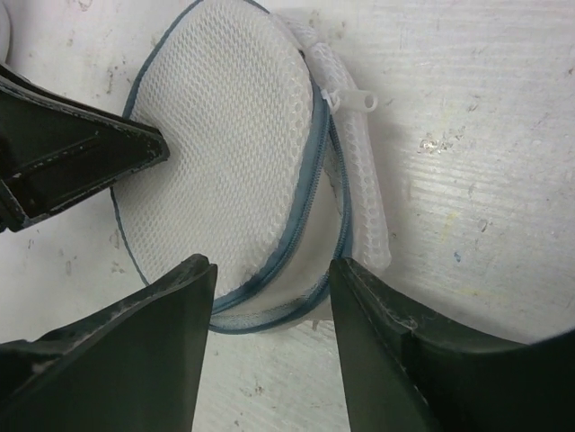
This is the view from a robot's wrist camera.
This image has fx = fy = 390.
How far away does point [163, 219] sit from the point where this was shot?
around 0.224 metres

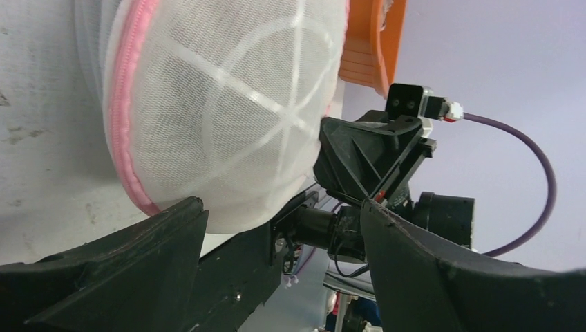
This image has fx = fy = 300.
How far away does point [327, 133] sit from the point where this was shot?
around 0.219 metres

